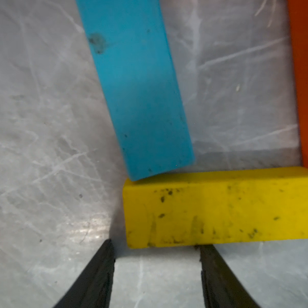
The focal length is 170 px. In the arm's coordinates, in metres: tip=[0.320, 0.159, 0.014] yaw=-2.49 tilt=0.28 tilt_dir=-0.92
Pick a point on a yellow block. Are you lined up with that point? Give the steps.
Yellow block: pixel (224, 208)
Going straight down, the gripper lands at: (159, 245)
Gap right in the picture ≈ 0.029 m
Gap up in the picture ≈ 0.030 m
Picture right, in the arm's axes = (cos(yaw), sin(yaw)) = (cos(-2.49), sin(-2.49)) = (-0.795, -0.606)
Picture up, in the arm's axes = (-sin(yaw), cos(yaw)) = (0.606, -0.795)
Move = gap right * picture right + gap up * picture up = 0.029 * (-0.795, -0.606) + 0.030 * (0.606, -0.795) = (-0.005, -0.041) m
Goal = tip + move = (0.320, 0.159) + (-0.005, -0.041) = (0.315, 0.118) m
Length of the move = sqrt((-0.005)^2 + (-0.041)^2) = 0.041 m
Lined up (within 0.02 m)? 0.041 >= 0.02, so no
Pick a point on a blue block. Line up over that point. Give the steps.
Blue block: pixel (138, 87)
Going straight down, the gripper lands at: (159, 245)
Gap right in the picture ≈ -0.009 m
Gap up in the picture ≈ 0.077 m
Picture right, in the arm's axes = (cos(yaw), sin(yaw)) = (cos(-2.49), sin(-2.49)) = (-0.795, -0.606)
Picture up, in the arm's axes = (-sin(yaw), cos(yaw)) = (0.606, -0.795)
Move = gap right * picture right + gap up * picture up = -0.009 * (-0.795, -0.606) + 0.077 * (0.606, -0.795) = (0.054, -0.056) m
Goal = tip + move = (0.320, 0.159) + (0.054, -0.056) = (0.374, 0.103) m
Length of the move = sqrt(0.054^2 + (-0.056)^2) = 0.078 m
Lined up already (within 0.02 m)? 0.078 >= 0.02, so no
